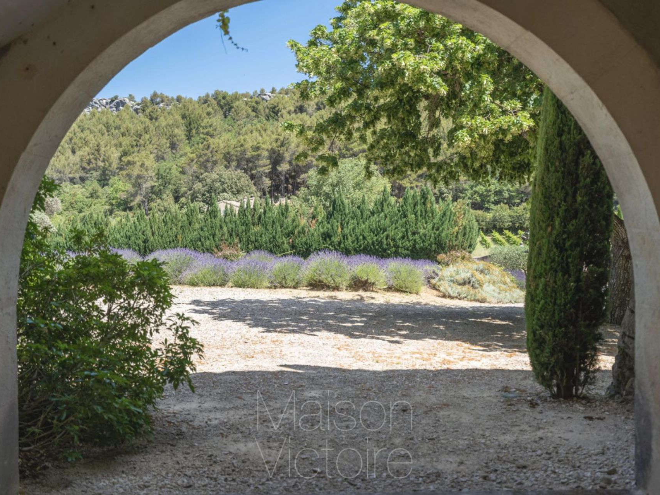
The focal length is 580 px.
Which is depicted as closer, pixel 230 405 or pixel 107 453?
pixel 107 453

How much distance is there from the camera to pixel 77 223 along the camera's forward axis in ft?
72.1

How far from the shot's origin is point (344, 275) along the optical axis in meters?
12.7

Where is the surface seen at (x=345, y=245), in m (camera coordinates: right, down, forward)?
(0.41, -0.06, 15.84)

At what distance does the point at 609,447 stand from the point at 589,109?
7.53 feet

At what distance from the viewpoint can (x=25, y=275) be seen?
339 centimetres

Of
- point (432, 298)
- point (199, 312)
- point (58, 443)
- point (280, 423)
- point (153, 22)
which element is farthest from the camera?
point (432, 298)

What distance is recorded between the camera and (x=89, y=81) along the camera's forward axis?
2285 mm

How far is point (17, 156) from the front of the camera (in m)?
2.17

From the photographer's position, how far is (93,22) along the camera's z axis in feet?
7.14

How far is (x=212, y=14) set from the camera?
2.46 m

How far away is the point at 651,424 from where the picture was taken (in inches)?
94.6

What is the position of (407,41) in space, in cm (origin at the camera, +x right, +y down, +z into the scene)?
(104, -278, 790)

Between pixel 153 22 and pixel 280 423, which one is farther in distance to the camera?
pixel 280 423

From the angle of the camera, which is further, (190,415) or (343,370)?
(343,370)

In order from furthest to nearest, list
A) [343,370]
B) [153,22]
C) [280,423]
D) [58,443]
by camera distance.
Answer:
[343,370]
[280,423]
[58,443]
[153,22]

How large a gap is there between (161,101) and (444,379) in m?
46.5

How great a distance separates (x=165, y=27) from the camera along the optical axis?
2.37 m

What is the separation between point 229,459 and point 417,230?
1239cm

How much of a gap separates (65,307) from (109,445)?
0.91 metres

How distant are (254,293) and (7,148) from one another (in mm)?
10106

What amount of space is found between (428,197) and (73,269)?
13.0 meters

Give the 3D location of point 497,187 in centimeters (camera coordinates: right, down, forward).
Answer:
(797, -285, 2772)
